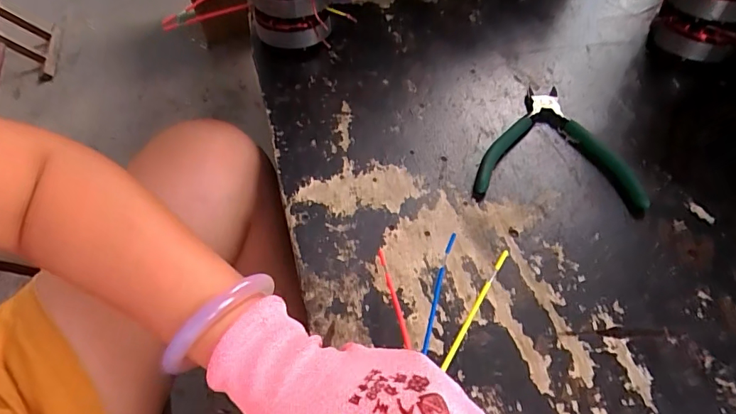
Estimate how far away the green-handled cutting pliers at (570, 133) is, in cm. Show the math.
Opposite edges: (472, 196), (648, 197)
Real size parallel to the image plane ≈ 15.7 cm
Size in the image = √((648 - 472)² + (197 - 196)²) = 176 px
Focal length ≈ 460 px
Distance = focal length × real size / size in the image = 460 × 15.7 / 176 = 41.0 cm
